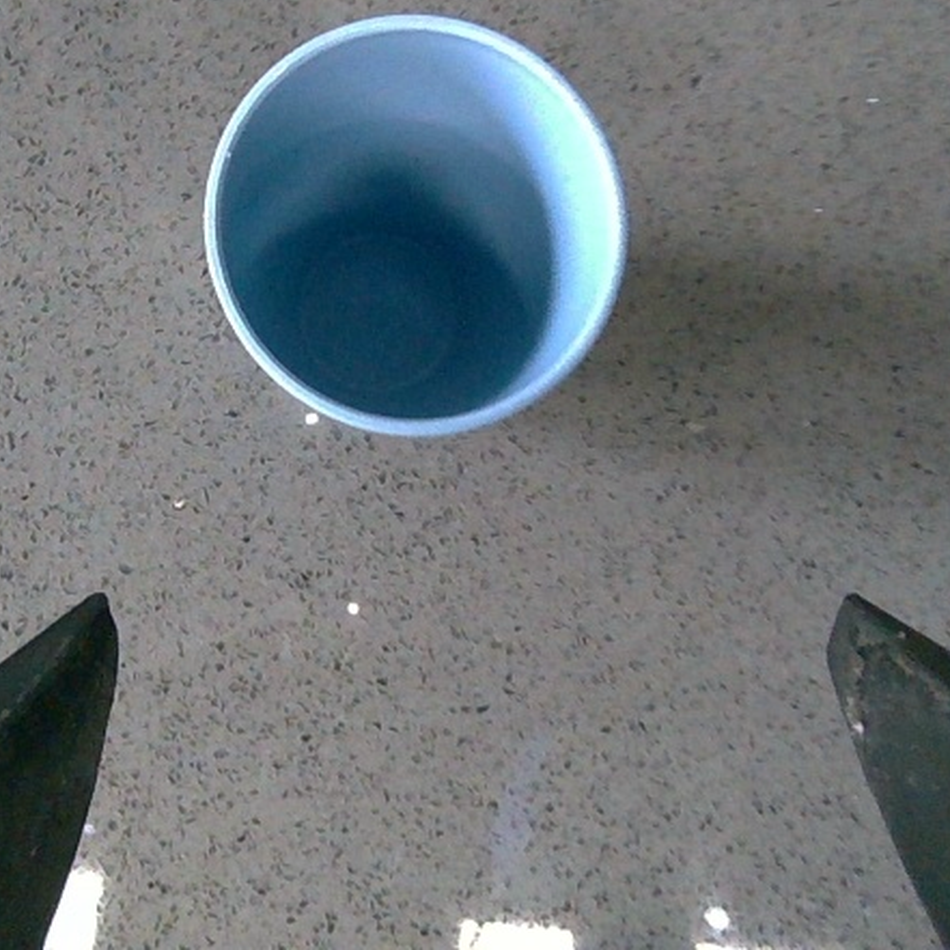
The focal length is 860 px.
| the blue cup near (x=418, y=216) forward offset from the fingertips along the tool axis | 16.4 centimeters |
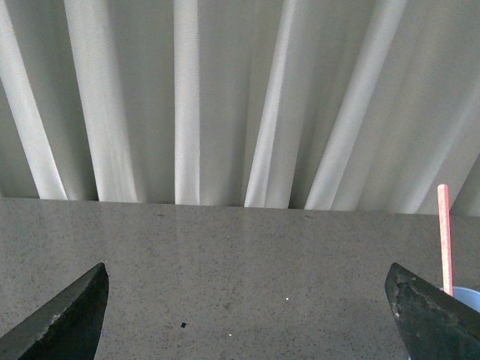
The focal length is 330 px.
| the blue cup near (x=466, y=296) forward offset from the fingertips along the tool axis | 16.2 centimeters |
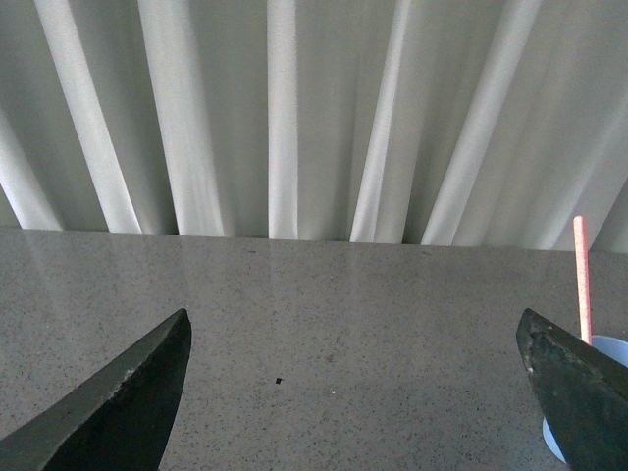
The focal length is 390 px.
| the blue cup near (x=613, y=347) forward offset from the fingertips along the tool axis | 16.3 centimeters |
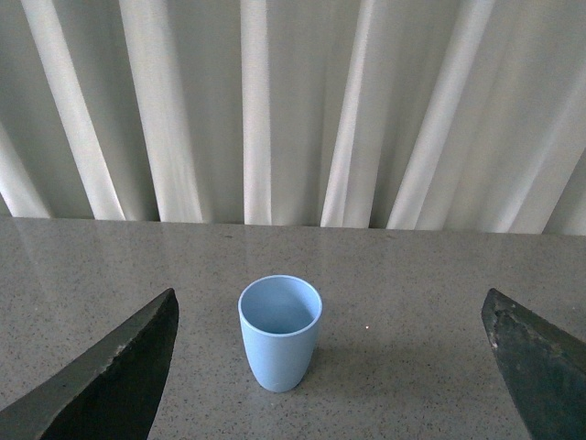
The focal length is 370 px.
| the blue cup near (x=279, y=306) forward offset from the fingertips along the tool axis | 21.8 centimeters |
